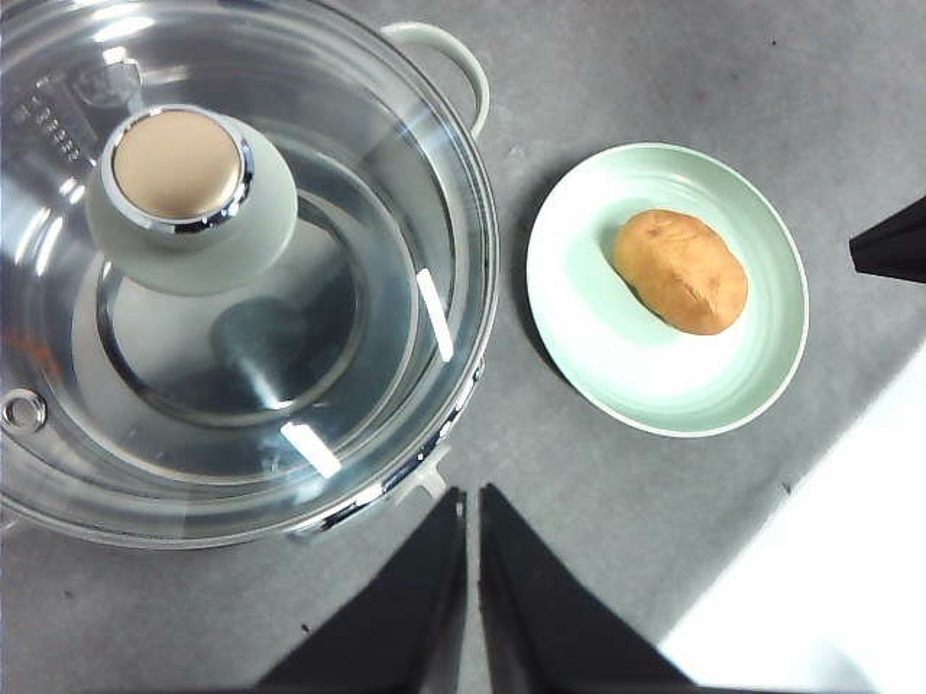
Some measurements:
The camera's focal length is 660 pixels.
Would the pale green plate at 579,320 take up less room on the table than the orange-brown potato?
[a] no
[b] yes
a
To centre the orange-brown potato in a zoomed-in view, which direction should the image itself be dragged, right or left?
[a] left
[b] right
a
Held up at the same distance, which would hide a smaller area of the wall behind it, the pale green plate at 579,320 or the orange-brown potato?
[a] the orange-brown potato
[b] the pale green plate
a
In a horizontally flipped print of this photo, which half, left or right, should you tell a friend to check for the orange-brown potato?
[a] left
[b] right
a
